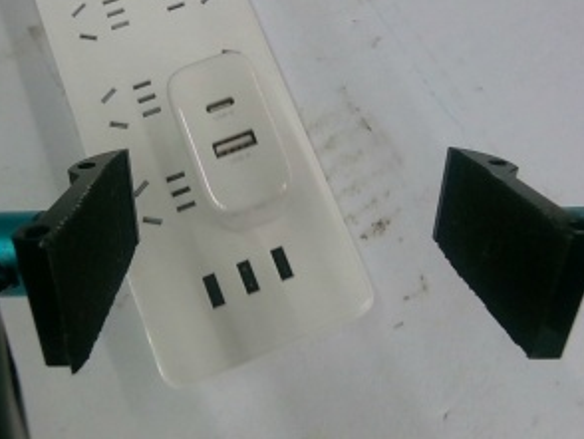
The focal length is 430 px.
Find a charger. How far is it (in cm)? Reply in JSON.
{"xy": [225, 114], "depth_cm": 17.0}
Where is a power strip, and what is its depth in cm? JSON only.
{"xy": [245, 285], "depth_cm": 16.2}
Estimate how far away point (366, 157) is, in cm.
20.4
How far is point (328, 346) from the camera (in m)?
0.188
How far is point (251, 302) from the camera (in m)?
0.161
